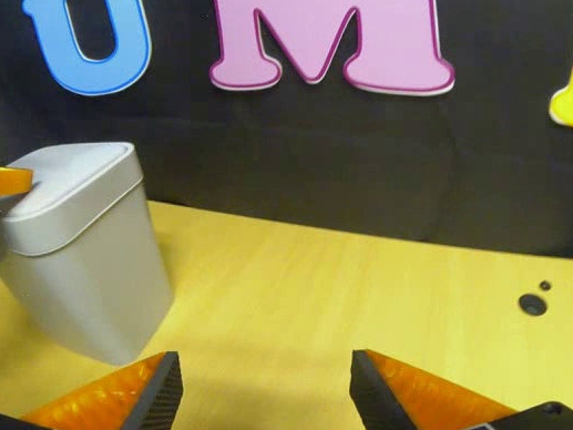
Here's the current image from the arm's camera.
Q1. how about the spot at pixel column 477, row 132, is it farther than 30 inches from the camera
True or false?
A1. false

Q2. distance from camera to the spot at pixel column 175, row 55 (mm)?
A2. Estimated at 507 millimeters.

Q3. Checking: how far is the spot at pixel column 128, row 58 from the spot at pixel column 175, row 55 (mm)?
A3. Roughly 104 millimeters in a straight line.

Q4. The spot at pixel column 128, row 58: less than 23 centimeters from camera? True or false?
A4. false

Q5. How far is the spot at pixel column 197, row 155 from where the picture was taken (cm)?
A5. Looks like 64.9 centimeters.

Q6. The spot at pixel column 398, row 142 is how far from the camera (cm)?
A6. Its depth is about 50.2 centimeters.

